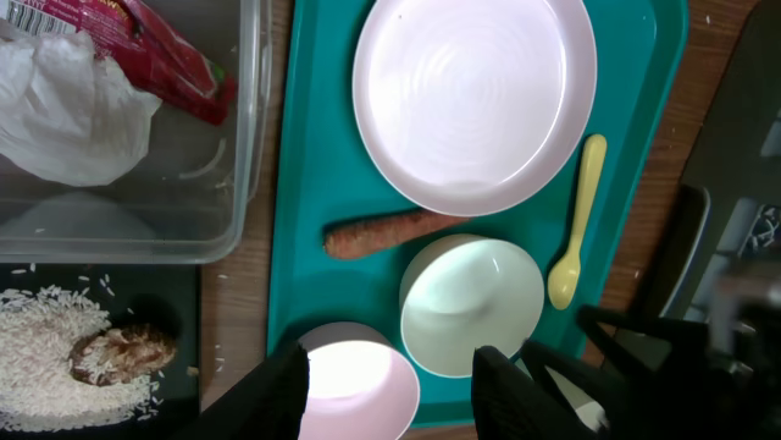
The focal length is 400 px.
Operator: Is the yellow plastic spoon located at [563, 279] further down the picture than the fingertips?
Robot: no
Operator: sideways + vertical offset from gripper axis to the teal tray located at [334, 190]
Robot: left by 0.042 metres; down by 0.038 metres
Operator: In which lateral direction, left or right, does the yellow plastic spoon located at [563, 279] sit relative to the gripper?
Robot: right
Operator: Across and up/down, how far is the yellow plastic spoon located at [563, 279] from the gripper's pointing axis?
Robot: right by 0.158 metres; down by 0.136 metres
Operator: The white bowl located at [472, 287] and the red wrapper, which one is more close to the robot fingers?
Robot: the red wrapper
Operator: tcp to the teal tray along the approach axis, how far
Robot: 0.206 metres
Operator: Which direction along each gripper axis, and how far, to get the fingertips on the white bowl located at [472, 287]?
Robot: right by 0.070 metres; down by 0.129 metres; forward by 0.210 metres
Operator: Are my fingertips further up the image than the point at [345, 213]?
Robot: no
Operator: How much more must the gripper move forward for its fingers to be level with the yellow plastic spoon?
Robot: 0.232 metres
